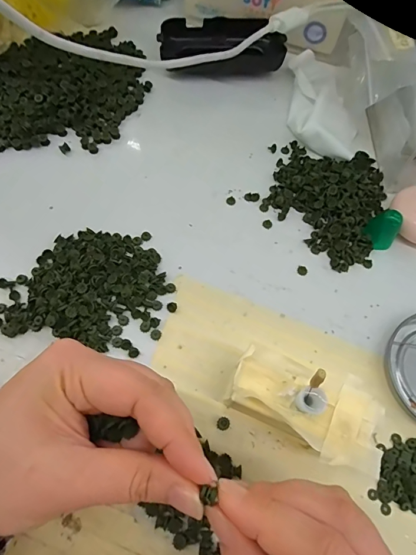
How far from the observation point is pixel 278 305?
267 millimetres

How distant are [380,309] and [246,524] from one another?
0.601 feet

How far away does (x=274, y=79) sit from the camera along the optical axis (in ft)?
1.16

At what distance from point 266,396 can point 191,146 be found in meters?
0.21

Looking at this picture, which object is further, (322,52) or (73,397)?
(322,52)

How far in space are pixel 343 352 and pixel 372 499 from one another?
0.284 ft

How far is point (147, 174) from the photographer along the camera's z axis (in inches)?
12.04

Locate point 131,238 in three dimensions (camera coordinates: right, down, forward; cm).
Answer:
(-5.6, -2.9, 27.8)

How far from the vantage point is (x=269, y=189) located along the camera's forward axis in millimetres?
304

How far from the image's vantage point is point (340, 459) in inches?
7.76

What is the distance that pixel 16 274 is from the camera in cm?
26.3

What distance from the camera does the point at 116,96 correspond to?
0.33 m

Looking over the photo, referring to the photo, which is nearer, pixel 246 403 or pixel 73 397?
pixel 73 397

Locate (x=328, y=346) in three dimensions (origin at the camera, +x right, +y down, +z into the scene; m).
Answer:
(0.082, 0.047, 0.258)

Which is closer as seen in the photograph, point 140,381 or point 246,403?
point 140,381

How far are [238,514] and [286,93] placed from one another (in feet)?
1.10

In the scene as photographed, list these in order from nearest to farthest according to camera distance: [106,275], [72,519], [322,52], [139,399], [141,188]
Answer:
[139,399], [72,519], [106,275], [141,188], [322,52]

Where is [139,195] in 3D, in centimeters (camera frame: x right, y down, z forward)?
(-5.3, -6.4, 29.6)

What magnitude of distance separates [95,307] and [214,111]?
20.6cm

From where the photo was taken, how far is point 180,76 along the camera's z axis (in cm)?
35.1

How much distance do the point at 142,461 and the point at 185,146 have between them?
0.818 feet

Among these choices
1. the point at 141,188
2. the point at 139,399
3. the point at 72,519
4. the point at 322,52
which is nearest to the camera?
the point at 139,399

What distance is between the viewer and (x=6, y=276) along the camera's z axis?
261 mm
